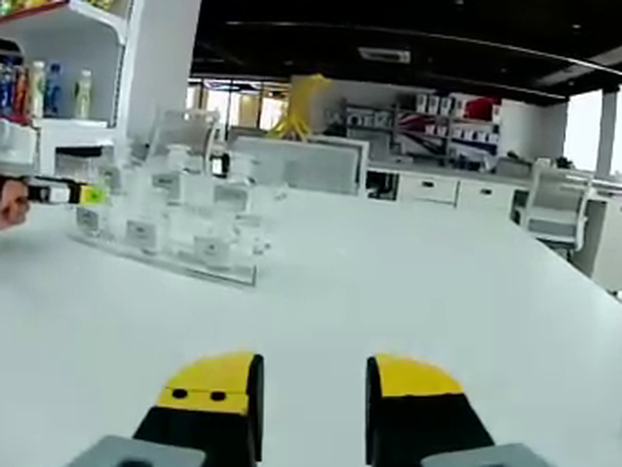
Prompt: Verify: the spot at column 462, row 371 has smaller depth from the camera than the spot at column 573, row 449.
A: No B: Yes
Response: A

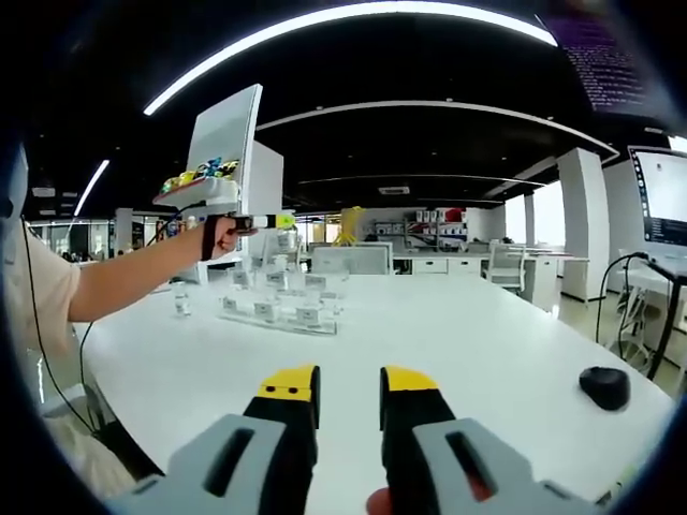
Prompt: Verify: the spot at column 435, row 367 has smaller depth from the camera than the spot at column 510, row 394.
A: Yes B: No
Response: B

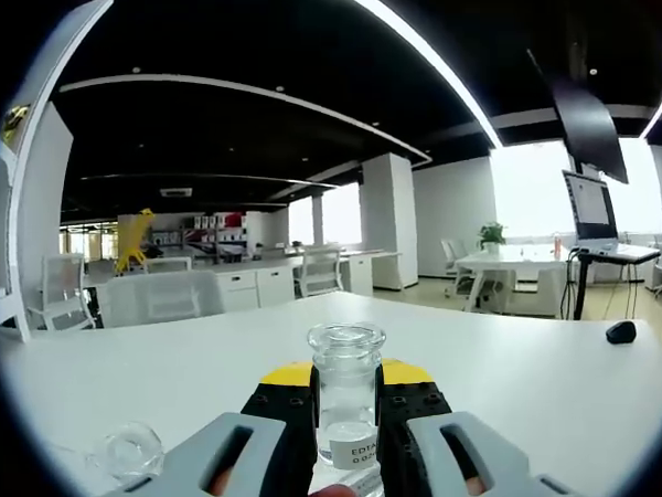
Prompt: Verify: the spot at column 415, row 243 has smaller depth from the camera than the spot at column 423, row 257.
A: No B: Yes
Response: B

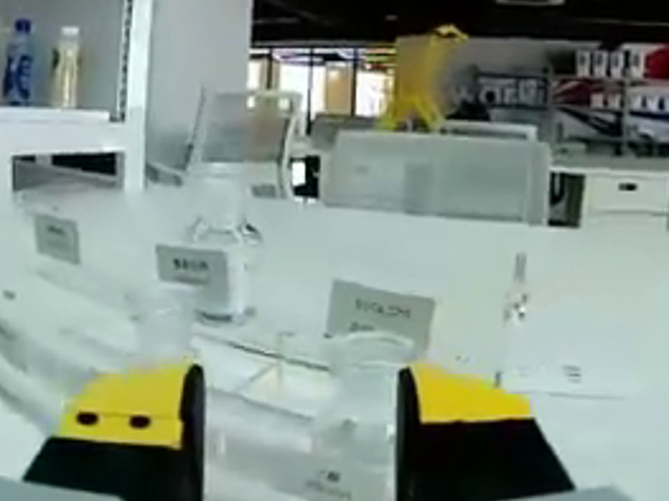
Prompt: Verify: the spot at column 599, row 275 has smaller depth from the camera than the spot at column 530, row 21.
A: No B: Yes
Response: B

